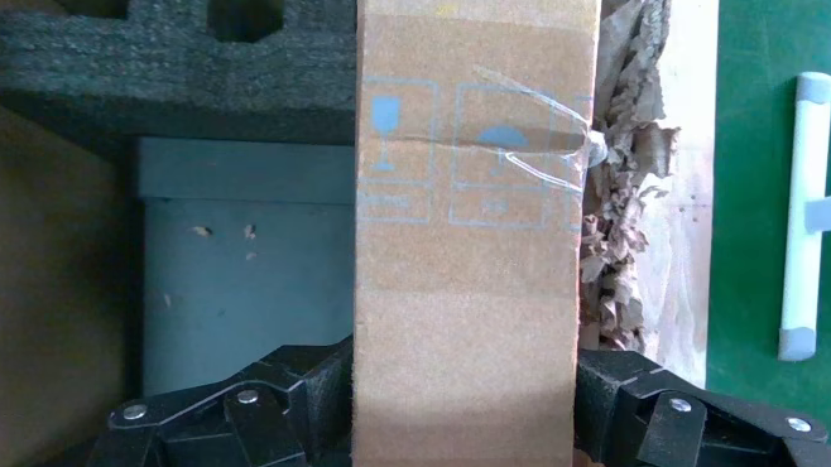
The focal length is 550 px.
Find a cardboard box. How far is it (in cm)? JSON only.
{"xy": [475, 61], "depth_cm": 11.9}
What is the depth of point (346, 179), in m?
0.368
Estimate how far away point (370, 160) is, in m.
0.120
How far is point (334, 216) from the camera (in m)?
0.381
